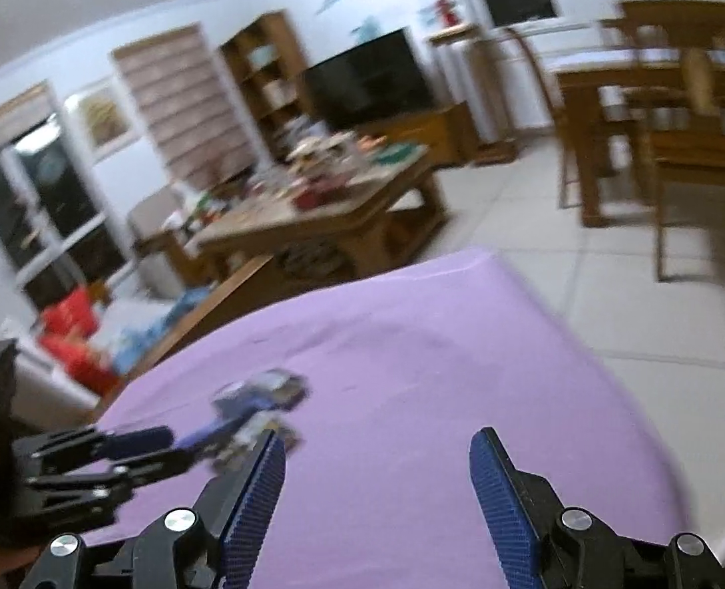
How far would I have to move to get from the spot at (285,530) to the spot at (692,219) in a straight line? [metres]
approx. 2.17 meters
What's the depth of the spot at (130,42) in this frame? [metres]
approx. 3.01 meters
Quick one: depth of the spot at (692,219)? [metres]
approx. 1.52 meters
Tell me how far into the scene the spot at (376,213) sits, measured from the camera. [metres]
approx. 1.82 meters
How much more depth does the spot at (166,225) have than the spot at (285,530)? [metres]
approx. 2.72 meters
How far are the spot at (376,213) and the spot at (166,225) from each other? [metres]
approx. 1.95 meters
